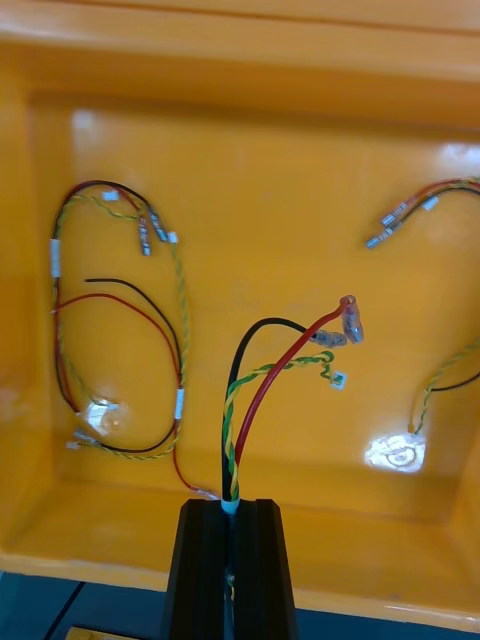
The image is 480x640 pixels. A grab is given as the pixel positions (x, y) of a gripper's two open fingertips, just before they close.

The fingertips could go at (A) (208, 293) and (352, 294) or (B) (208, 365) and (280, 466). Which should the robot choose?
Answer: B

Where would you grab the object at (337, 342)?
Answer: [[208, 405], [351, 390]]

